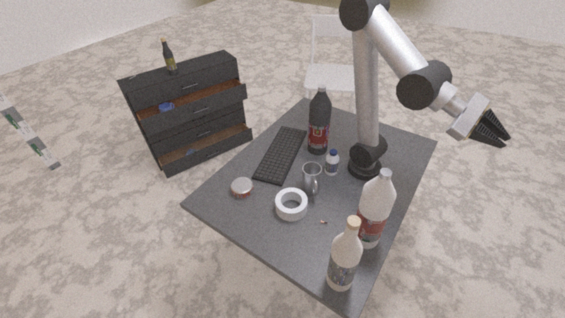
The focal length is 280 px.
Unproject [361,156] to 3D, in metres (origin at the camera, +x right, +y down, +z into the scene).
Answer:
(0.293, -0.011, 1.034)

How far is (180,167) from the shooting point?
2075mm

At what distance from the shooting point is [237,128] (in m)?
2.46

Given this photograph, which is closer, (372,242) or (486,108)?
(486,108)

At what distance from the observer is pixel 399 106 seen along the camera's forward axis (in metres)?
2.67

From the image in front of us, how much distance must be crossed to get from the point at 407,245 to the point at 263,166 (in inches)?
41.89

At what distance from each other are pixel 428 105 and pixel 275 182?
59.7 centimetres

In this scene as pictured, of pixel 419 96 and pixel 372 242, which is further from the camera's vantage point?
pixel 372 242

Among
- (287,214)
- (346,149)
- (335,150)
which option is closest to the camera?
(287,214)

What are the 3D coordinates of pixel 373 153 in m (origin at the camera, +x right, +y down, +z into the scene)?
(0.332, -0.020, 1.008)

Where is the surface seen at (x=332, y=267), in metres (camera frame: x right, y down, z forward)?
(0.132, 0.287, 0.731)

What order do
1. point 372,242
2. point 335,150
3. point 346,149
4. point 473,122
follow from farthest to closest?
point 346,149 → point 335,150 → point 372,242 → point 473,122

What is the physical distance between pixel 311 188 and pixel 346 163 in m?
0.24

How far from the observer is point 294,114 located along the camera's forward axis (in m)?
1.44

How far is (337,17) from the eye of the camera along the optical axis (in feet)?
6.85

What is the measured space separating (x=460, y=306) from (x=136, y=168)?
2276 millimetres

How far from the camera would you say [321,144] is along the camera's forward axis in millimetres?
1168

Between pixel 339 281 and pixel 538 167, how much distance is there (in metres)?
2.19

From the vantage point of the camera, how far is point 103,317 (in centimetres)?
139.7

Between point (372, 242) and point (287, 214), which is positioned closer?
point (372, 242)

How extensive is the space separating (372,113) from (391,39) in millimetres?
263

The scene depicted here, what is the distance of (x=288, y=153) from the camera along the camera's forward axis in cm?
120.6

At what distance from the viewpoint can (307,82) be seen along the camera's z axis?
214.4cm
